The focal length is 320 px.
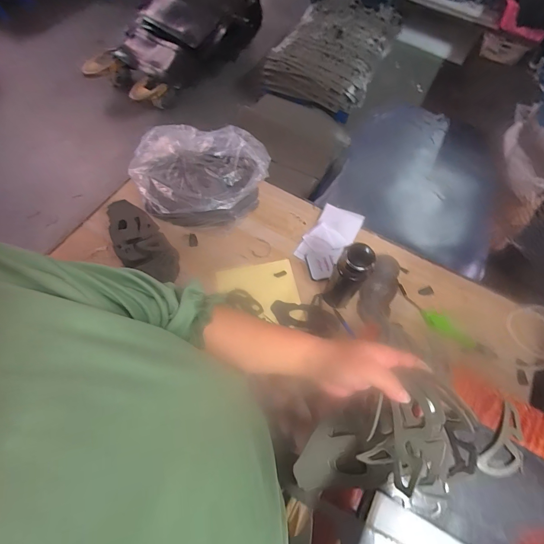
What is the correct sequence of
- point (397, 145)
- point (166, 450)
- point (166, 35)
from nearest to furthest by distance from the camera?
1. point (166, 450)
2. point (397, 145)
3. point (166, 35)

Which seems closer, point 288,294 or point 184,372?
point 184,372

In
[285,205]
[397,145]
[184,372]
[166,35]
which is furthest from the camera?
[166,35]

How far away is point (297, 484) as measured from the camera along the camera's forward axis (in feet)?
1.382

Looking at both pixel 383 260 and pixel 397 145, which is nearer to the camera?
pixel 383 260

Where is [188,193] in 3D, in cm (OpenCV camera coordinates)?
(-22.0, -20.5, 83.9)

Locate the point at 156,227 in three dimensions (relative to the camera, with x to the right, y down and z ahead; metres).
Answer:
(-0.297, -0.114, 0.821)

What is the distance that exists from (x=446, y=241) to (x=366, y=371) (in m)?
1.065

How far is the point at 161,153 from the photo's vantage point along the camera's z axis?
34.51 inches

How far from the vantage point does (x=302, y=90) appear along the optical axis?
2064mm

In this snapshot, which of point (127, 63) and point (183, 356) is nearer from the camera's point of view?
point (183, 356)

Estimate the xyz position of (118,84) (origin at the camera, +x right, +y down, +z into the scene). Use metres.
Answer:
(-1.133, -1.379, 2.353)

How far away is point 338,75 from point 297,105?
0.312m

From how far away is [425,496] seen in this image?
1.436ft

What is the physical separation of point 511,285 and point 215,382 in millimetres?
1883

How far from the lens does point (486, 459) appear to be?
17.79 inches

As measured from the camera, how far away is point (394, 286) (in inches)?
32.85

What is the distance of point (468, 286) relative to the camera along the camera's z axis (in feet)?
2.925

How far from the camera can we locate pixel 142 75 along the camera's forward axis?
2.178 m

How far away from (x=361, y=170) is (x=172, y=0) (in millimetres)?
1771

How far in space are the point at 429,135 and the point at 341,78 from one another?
0.895m

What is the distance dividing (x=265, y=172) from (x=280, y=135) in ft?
3.090

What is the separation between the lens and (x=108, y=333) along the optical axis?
250mm
